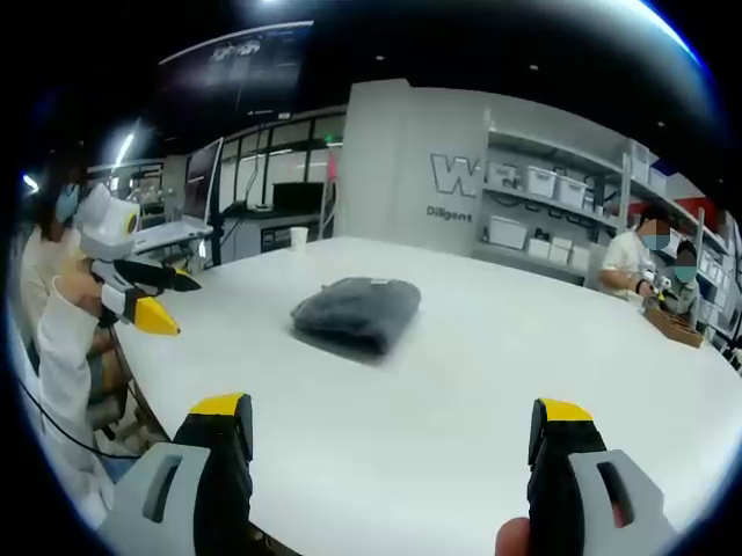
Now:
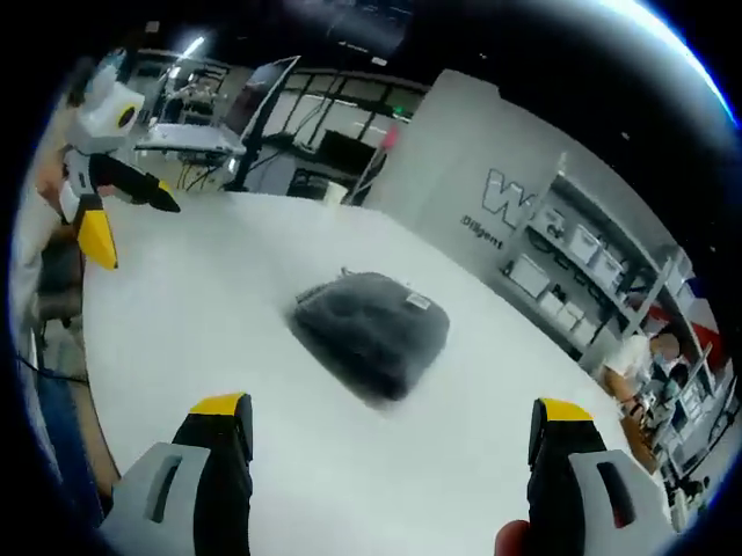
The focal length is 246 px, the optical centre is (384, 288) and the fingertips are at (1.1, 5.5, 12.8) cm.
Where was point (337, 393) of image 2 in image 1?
[336, 365]
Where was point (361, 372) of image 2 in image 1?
[353, 344]
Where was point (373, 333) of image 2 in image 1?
[350, 312]
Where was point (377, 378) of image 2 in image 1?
[362, 341]
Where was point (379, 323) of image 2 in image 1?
[355, 306]
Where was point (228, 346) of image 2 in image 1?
[251, 360]
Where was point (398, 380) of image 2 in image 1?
[377, 337]
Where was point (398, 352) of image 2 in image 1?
[368, 317]
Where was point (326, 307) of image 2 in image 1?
[311, 310]
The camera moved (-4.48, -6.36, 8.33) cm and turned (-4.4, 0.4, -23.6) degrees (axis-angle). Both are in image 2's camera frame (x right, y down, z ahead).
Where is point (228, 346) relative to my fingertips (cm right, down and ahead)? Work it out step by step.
Match in image 1: (251, 360)
Lens distortion: too large to triangulate
Depth ≈ 20.4 cm
Right of the camera ≈ -15.5 cm
Down from the camera ≈ 5.8 cm
From the fingertips = (right, down, depth) − fingertips = (-15.5, 5.8, 20.4) − (1.1, 5.5, 12.8) = (-16.6, 0.3, 7.6) cm
Between the fingers? no
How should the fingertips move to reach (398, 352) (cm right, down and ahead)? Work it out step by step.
Match in image 1: (368, 317)
Lens distortion: small
With the camera's turn undone = (368, 317) rotated by (4.4, -0.4, 23.6) degrees = (360, 289)
Shift in y = 289 − 352 = -63 px
Pixels from centre = 289 − 288 = 1 px
Depth = (focal length × move down − pixels from centre × move ahead) ÷ shift = (246 × (-6.36) − 1 × 8.33) ÷ (-63) = (-1564.56 − 8.33) ÷ (-63) = -1572.89 ÷ (-63) = 25.0 cm
Right of the camera = (x − centre x) × depth ÷ focal length = (398 − 384) × 25.0 ÷ 246 = 1.4 cm
Down from the camera = (y − centre y) × depth ÷ focal length = (352 − 288) × 25.0 ÷ 246 = 6.5 cm
From the fingertips = (right, down, depth) − fingertips = (1.4, 6.5, 25.0) − (1.1, 5.5, 12.8) = (0.3, 1.0, 12.2) cm
Between the fingers? no
